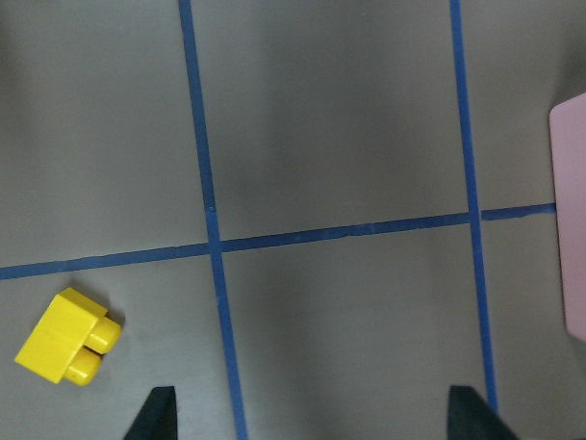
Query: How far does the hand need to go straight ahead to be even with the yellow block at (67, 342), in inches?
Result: 7.3
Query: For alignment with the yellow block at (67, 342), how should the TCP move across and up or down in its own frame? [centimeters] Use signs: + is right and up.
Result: (-18.1, -5.0)
